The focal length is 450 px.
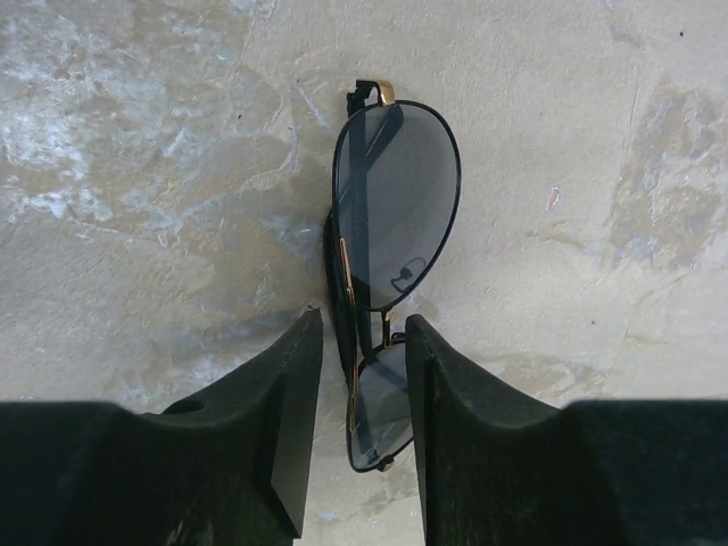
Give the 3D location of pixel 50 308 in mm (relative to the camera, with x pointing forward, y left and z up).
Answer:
(130, 95, -9)

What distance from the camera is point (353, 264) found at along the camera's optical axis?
15.0cm

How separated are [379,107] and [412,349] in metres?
0.07

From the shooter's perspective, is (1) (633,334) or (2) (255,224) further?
(1) (633,334)

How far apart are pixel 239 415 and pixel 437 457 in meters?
0.04

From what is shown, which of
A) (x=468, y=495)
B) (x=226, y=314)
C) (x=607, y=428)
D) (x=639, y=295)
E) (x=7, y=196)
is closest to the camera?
(x=607, y=428)

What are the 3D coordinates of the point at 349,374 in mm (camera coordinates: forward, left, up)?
(162, 8, -35)

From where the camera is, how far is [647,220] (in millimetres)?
207

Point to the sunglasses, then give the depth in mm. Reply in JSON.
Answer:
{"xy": [393, 205], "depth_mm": 154}

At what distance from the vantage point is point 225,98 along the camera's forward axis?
0.418 feet

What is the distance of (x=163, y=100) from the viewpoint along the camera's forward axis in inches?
4.81

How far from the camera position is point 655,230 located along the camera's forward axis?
211 mm

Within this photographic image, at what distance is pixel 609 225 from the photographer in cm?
19.9

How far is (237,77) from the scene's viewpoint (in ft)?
0.42

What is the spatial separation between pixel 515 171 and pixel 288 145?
88 millimetres

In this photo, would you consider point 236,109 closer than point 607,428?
No

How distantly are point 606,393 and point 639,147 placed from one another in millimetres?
132

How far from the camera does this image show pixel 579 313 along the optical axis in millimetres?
212
